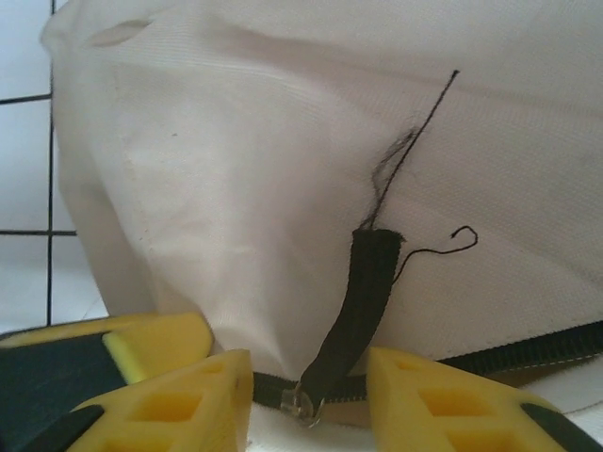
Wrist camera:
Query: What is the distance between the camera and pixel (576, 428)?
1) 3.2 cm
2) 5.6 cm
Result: 2)
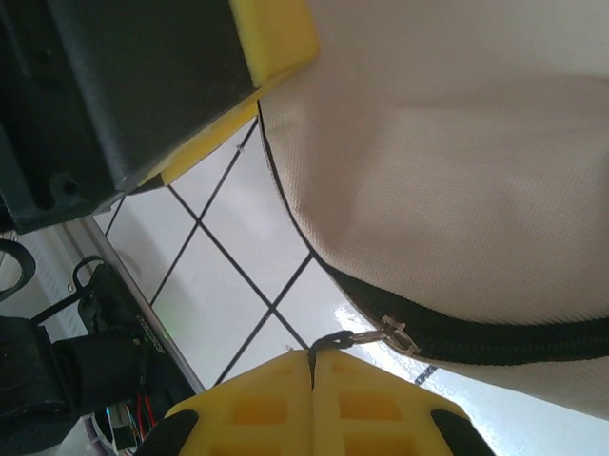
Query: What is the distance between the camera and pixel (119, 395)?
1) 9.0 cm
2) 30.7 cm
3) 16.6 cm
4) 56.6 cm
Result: 2)
